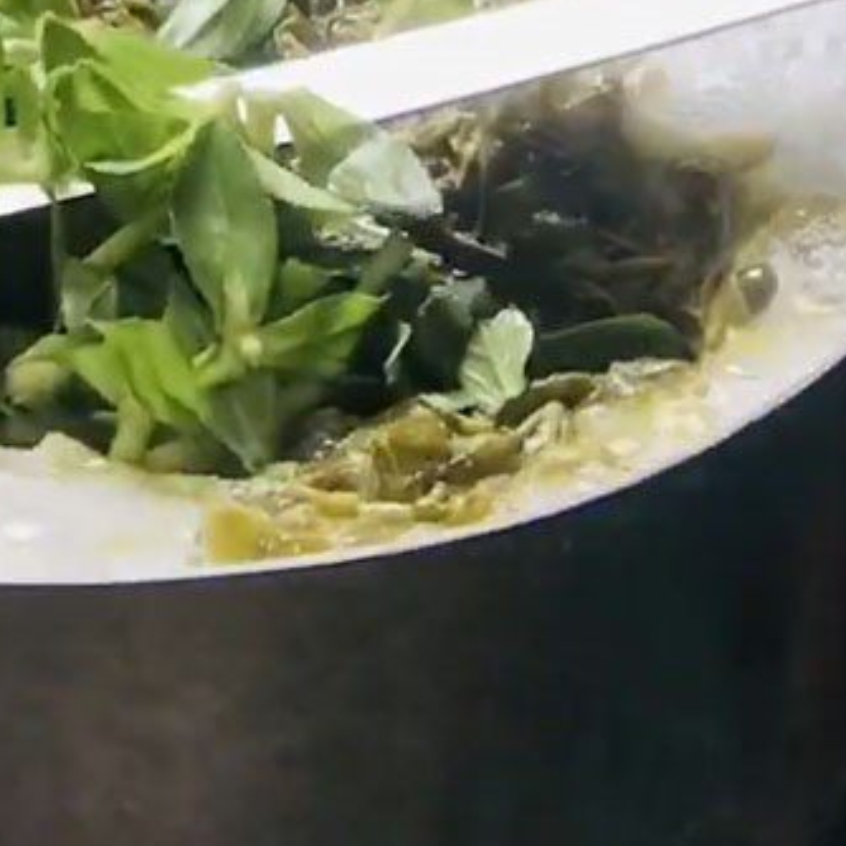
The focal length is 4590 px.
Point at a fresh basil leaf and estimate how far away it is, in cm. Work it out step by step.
Pixel: (226, 229)
Opposite edges: (211, 122), (241, 330)
Size in pixels = sqrt((241 - 211)**2 + (330 - 122)**2) = 210 px
Real size ~ 3.2 cm
Depth = focal length * real size / size in pixels = 4590 * 3.2 / 210 = 69.9 cm
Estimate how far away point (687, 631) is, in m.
0.65
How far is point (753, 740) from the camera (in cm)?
67.6
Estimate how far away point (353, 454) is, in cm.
68.5
